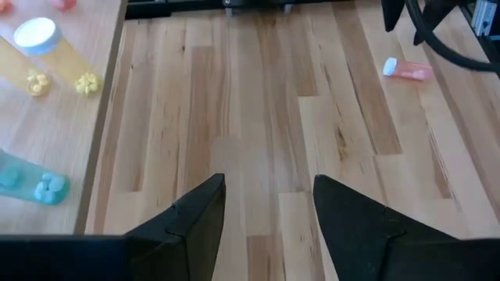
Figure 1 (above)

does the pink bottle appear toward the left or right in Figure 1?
right
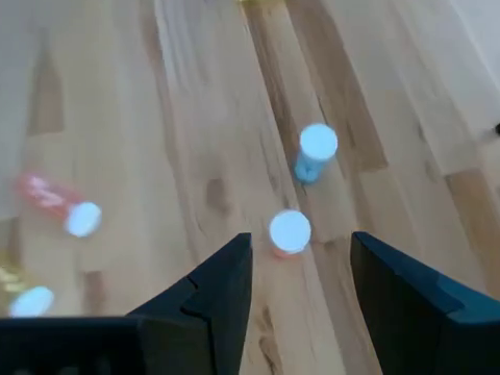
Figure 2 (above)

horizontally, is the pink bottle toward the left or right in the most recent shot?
left
